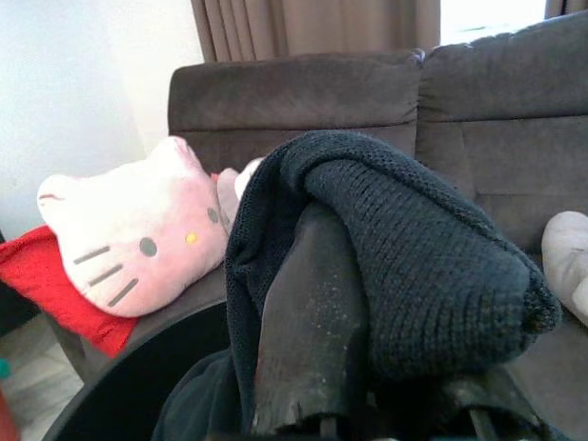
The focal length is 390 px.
What depth does the camera see the spot at pixel (435, 122) at (centimetres)?
~89.2cm.
I'm trying to figure out how much farther back the spot at pixel (299, 110) is than the spot at pixel (109, 286). Any idea (centimetres)?
~28.2cm.
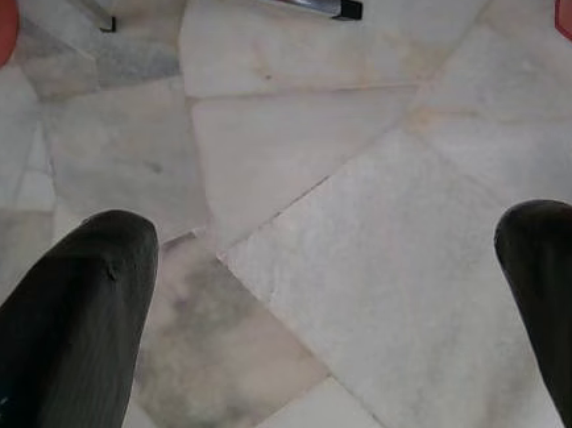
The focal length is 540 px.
What depth does the camera see the spot at pixel (396, 368) at (centimetres)?
~67.3cm.
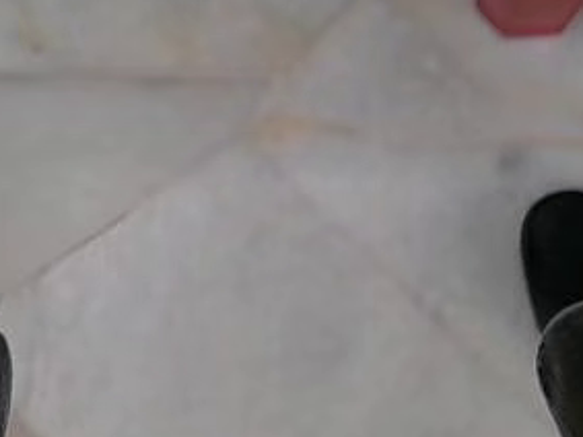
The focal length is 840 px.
What depth does the camera see the spot at pixel (534, 132) at (centimetres)?
~61.1cm.
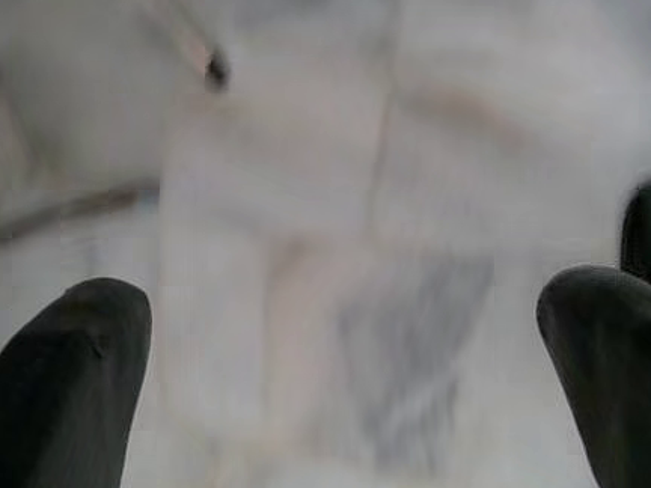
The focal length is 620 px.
What depth does the camera see the spot at pixel (222, 79) at (centimetres)?
~71.9cm.
